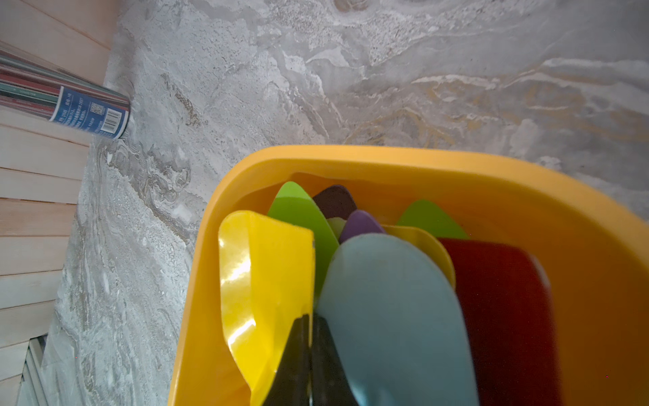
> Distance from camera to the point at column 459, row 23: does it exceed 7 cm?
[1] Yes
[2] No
[1] Yes
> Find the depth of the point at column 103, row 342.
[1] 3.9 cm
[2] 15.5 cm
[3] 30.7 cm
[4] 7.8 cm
[3] 30.7 cm
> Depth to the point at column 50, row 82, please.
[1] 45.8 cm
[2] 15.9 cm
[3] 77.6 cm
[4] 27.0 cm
[4] 27.0 cm
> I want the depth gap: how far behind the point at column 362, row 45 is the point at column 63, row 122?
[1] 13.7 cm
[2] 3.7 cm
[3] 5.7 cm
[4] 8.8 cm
[1] 13.7 cm
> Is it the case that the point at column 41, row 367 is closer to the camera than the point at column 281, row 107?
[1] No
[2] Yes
[1] No
